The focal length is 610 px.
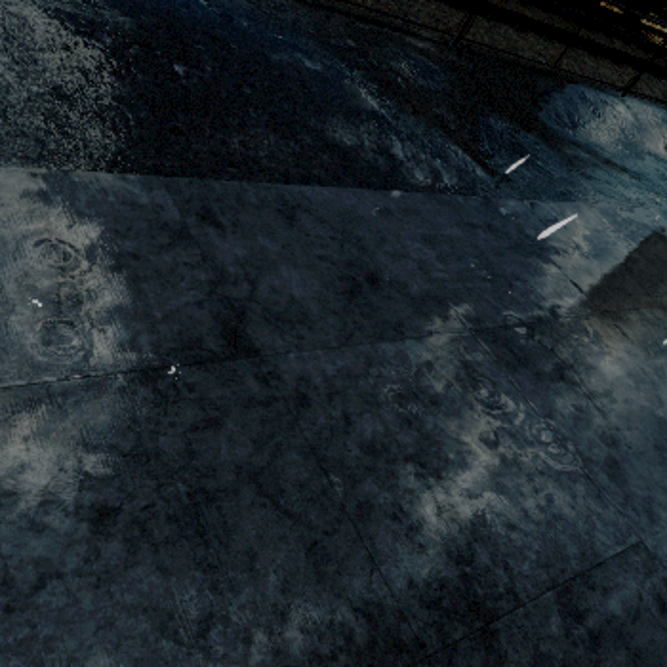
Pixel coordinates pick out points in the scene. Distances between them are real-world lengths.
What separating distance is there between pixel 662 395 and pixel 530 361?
962mm

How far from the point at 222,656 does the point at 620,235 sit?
5.07 meters

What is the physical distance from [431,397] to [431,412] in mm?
97

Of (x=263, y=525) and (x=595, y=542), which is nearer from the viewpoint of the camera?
(x=263, y=525)

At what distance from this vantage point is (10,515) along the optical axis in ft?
5.31

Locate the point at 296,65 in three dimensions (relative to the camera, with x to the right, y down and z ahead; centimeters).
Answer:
(-37, -244, 562)

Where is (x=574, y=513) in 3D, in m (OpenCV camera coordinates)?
(1.01, 0.78, 2.73)

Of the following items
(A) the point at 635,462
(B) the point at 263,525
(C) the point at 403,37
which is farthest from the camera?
(C) the point at 403,37

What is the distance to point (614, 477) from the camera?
305cm

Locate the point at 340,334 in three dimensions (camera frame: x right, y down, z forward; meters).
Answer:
(0.02, 0.01, 2.87)

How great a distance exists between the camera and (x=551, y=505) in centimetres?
270

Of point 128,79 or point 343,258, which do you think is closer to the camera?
point 343,258

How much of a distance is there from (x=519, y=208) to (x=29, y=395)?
13.4 ft

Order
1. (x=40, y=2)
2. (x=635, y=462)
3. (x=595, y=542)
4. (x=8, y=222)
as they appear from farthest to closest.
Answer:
(x=40, y=2) > (x=635, y=462) > (x=595, y=542) > (x=8, y=222)

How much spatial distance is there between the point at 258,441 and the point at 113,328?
706 millimetres

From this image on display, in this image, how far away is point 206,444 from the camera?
82.5 inches

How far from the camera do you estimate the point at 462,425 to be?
281 centimetres

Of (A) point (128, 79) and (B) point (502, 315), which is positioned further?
(A) point (128, 79)

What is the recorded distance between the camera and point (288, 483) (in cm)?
215

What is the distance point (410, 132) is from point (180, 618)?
5334mm

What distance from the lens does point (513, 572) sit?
2.34 meters

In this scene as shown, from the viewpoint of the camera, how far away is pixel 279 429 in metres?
2.30

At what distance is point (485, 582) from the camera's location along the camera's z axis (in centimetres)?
224
